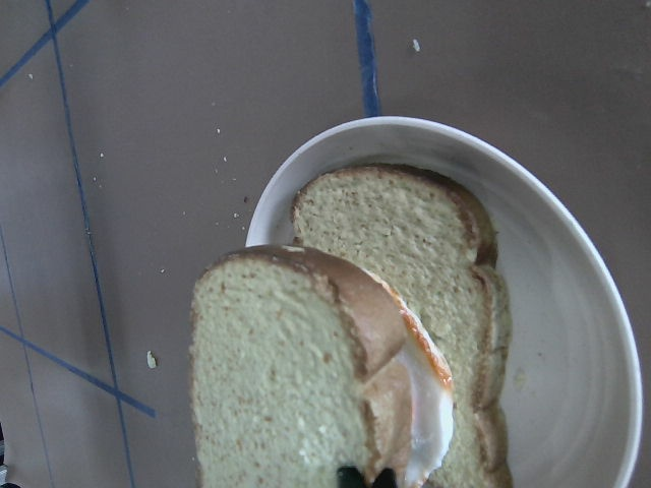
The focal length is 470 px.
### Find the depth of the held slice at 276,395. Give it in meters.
Approximately 0.141m.

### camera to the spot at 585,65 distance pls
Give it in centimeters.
Roughly 16.4cm from the viewpoint.

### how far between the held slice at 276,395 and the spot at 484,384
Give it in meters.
About 0.091m apart.

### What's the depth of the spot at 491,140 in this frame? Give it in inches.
It's roughly 7.5in from the lens.

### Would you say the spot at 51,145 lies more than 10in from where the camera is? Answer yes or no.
Yes

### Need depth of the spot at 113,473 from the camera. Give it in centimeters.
59.5cm, roughly.

